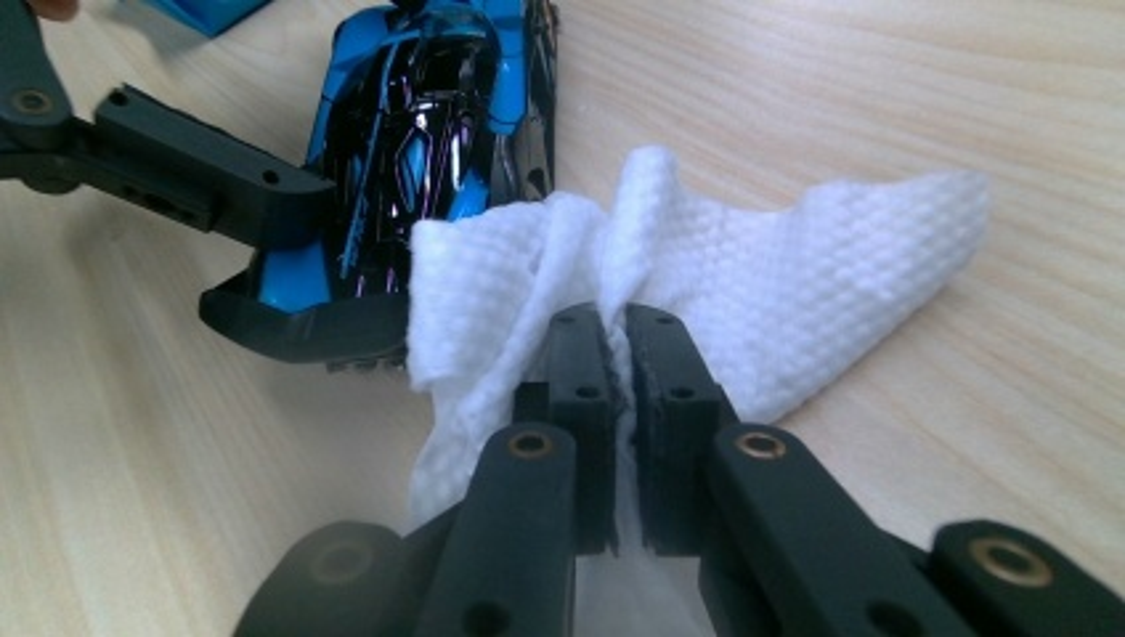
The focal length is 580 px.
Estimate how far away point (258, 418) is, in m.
0.14
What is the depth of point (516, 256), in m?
0.10
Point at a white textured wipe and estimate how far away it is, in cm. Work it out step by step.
Position in the image: (792, 285)
Opposite edges: (408, 370), (985, 206)
Size in the image = √((985 − 408)² + (370 − 206)²) = 600 px
Physical size ≈ 9.8 cm
Depth = focal length × physical size ÷ size in the image = 580 × 9.8 ÷ 600 = 9.5 cm
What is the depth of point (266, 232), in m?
0.12
